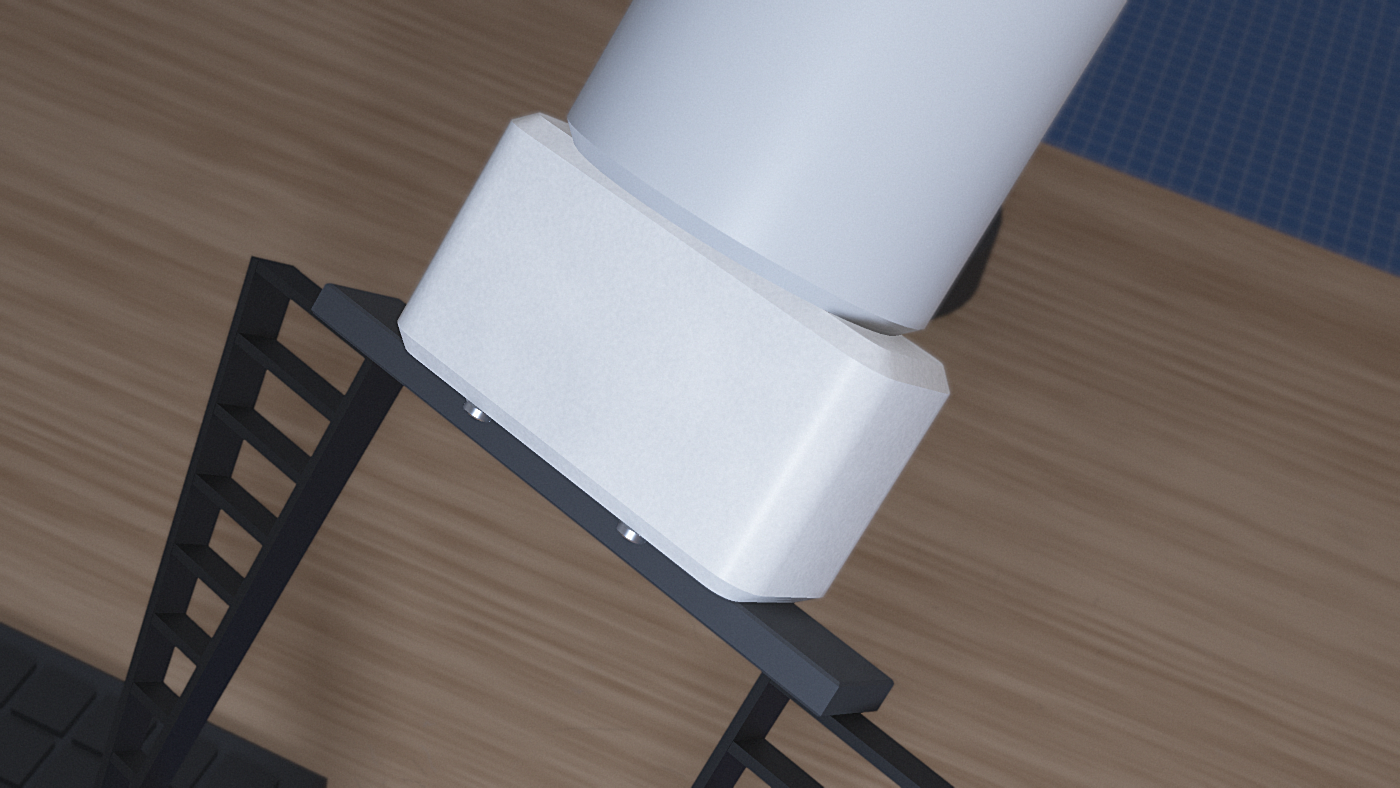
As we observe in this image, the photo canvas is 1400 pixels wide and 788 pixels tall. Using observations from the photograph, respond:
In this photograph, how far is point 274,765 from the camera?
58.3cm

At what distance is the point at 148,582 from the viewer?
2.082 feet

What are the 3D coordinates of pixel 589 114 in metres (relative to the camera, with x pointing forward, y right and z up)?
(0.315, -0.016, 0.041)

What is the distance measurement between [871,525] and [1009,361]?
0.336 ft

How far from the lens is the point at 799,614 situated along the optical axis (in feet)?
1.075

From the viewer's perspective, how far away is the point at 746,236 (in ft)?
0.984

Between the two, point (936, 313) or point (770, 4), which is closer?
point (770, 4)

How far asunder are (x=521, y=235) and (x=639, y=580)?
0.348 m

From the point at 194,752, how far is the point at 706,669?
0.511 feet

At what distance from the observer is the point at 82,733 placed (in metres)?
0.575

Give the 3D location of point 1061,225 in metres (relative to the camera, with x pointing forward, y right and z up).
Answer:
(0.829, 0.139, 0.065)

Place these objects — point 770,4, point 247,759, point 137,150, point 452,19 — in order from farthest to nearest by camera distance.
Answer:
point 452,19
point 137,150
point 247,759
point 770,4

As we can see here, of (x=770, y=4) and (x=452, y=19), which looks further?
(x=452, y=19)

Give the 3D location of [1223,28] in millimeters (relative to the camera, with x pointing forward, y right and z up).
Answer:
(2539, 617, 431)

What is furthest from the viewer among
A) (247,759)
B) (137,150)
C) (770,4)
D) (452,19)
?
(452,19)

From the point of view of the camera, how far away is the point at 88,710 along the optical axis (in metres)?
0.584

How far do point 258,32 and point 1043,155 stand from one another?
311 millimetres

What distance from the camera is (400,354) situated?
13.69 inches

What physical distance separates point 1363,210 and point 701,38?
2.164 m

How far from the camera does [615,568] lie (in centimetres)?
67.0

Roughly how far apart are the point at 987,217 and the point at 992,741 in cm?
35.9

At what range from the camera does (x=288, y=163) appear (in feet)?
2.541
